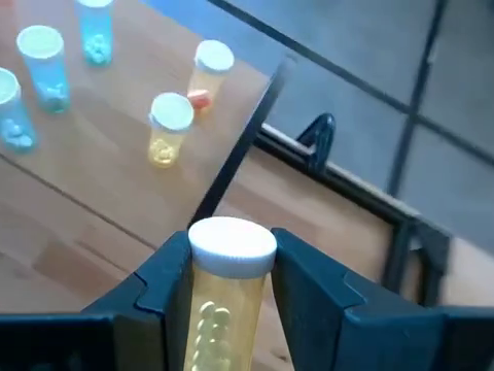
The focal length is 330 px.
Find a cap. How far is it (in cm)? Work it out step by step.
Pixel: (171, 109)
Edge pixels: (152, 107), (193, 117)
Span in pixels = sqrt((193 - 152)^2 + (117 - 107)^2) = 42 px
Real span ≈ 3.6 cm
Distance = focal length * real span / span in pixels = 330 * 3.6 / 42 = 28.3 cm
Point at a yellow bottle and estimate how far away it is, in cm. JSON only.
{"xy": [233, 243], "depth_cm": 9.5}
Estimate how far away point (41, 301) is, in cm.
33.7
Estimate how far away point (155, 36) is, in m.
0.425
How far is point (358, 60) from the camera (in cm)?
188.8
